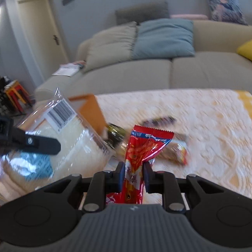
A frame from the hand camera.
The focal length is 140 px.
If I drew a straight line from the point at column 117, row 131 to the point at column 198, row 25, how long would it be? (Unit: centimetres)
Approximately 111.7 centimetres.

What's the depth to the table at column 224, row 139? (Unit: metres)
Around 0.298 metres.

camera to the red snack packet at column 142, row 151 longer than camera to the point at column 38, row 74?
No

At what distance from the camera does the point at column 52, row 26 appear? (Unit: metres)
The depth is 2.203 metres.

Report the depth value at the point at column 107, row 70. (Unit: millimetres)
Depth: 942 millimetres.

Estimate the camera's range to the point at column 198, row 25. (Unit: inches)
I'd say 33.3 inches.

